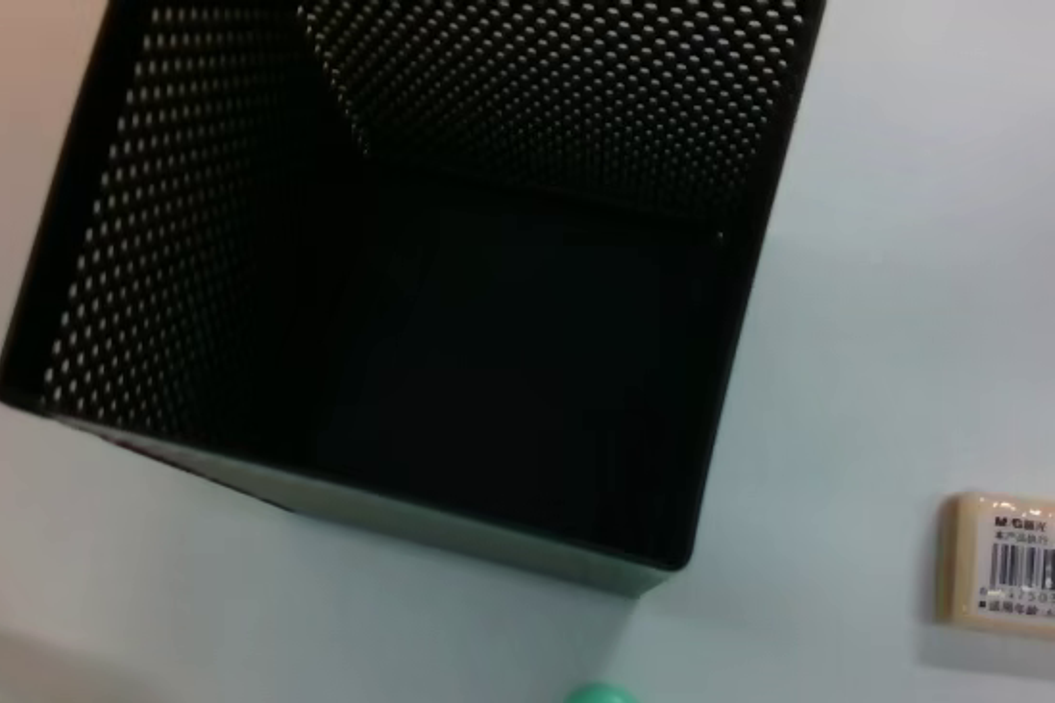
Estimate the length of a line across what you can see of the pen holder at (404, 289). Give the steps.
Physical size: about 7.5 cm
Opposite edges: (66, 138), (746, 304)
Apparent size = sqrt((746 - 66)^2 + (304 - 138)^2) = 700 px
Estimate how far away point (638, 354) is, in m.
0.223
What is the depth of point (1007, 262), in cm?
21.9
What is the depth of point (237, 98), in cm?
16.6
